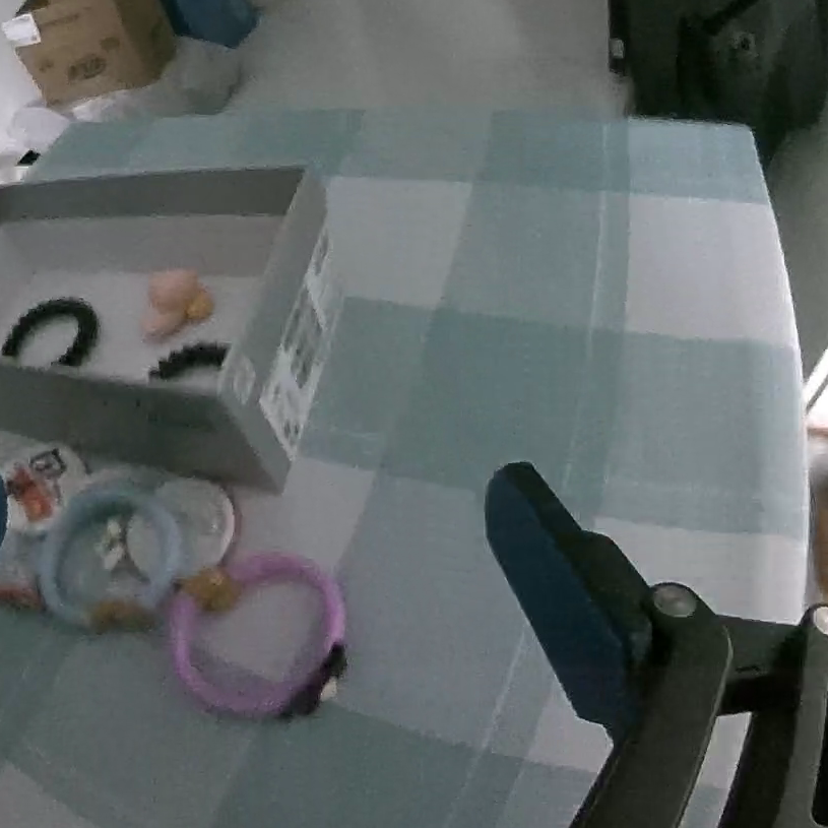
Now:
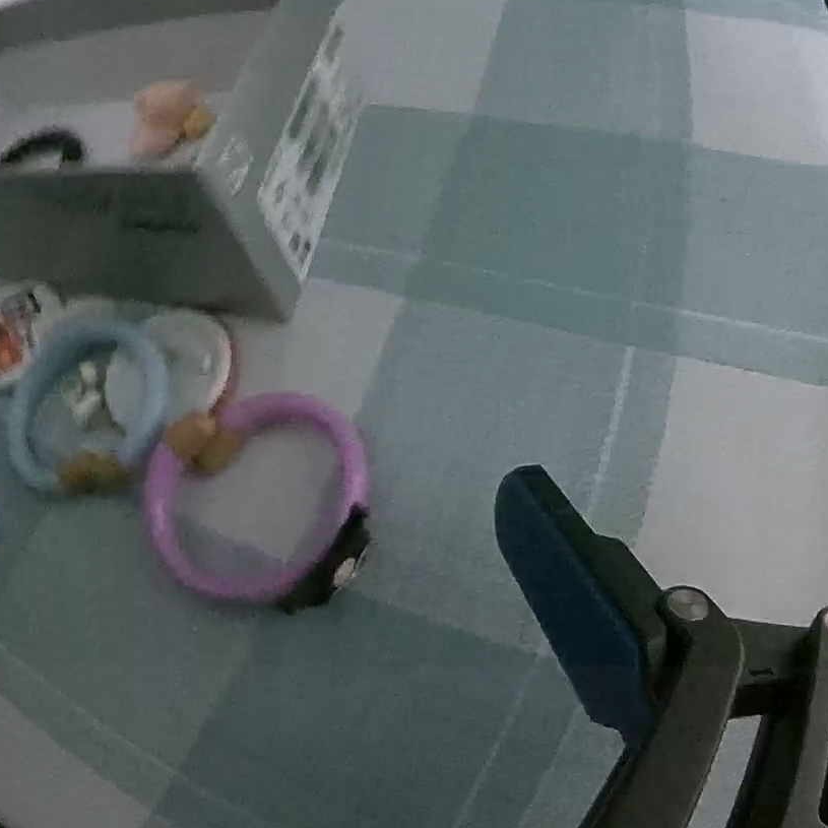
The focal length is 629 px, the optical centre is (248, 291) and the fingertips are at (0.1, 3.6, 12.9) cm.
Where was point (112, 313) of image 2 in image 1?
[130, 481]
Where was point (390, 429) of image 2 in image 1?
[365, 580]
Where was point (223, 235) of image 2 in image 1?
[232, 433]
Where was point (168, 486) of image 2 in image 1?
[183, 622]
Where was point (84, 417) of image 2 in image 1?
[111, 565]
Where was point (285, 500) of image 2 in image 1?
[280, 635]
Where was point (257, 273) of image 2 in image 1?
[257, 458]
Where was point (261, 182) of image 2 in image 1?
[263, 390]
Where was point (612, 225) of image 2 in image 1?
[553, 407]
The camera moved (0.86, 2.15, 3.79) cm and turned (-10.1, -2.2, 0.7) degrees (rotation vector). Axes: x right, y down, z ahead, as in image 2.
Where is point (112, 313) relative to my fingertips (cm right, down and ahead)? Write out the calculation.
Match in image 1: (130, 481)
Lens distortion: too large to triangulate
Estimated depth ≈ 19.0 cm
Right of the camera = (x - centre x) × depth / focal length = (112 - 248) × 19.0 / 629 = -4.1 cm
Down from the camera = (y - centre y) × depth / focal length = (313 - 291) × 19.0 / 629 = 0.7 cm
Offset = (right, down, depth) - fingertips = (-4.1, 0.7, 19.0) - (0.1, 3.6, 12.9) = (-4.2, -2.9, 6.1) cm
Would the fingertips close on that exact spot? no
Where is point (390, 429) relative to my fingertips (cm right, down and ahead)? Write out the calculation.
Match in image 1: (365, 580)
Lens distortion: too large to triangulate
Estimated depth ≈ 14.3 cm
Right of the camera ≈ 3.4 cm
Down from the camera ≈ 3.3 cm
Offset = (right, down, depth) - fingertips = (3.4, 3.3, 14.3) - (0.1, 3.6, 12.9) = (3.3, -0.3, 1.4) cm
Would the fingertips close on that exact spot? maybe
